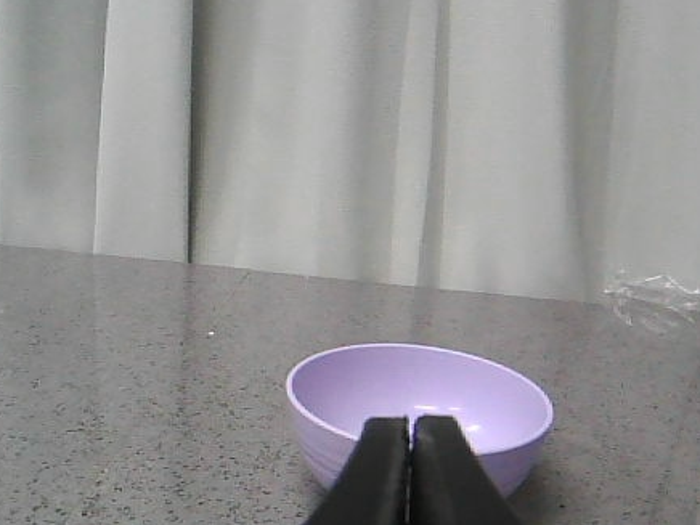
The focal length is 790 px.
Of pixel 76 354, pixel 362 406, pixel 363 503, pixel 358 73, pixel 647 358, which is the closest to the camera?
pixel 363 503

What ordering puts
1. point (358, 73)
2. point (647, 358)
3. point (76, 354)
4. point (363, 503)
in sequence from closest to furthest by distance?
point (363, 503)
point (76, 354)
point (647, 358)
point (358, 73)

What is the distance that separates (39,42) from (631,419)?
638 mm

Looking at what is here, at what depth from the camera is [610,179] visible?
826mm

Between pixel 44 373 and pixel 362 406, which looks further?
pixel 44 373

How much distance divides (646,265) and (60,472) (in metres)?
0.633

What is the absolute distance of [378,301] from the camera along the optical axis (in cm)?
76.1

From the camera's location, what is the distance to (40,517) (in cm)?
37.4

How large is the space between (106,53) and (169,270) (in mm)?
215

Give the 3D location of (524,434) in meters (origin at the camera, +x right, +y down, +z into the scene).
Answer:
(0.089, 0.088, 0.402)

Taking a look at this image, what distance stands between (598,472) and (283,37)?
536 mm

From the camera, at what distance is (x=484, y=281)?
834 mm

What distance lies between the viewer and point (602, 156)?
0.821 meters

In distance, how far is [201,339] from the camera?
0.619m

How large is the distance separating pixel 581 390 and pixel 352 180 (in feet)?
1.134

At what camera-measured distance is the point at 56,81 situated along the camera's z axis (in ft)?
2.647

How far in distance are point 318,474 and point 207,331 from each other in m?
0.282

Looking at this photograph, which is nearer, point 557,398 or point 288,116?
point 557,398

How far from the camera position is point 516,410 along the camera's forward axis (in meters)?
0.420

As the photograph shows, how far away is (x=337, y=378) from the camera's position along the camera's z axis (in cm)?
44.1

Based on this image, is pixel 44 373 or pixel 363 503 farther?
pixel 44 373

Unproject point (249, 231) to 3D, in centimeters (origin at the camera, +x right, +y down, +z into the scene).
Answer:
(-10.4, -3.2, 83.9)

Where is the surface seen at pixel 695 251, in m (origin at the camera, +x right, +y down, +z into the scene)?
(0.366, -0.012, 0.821)
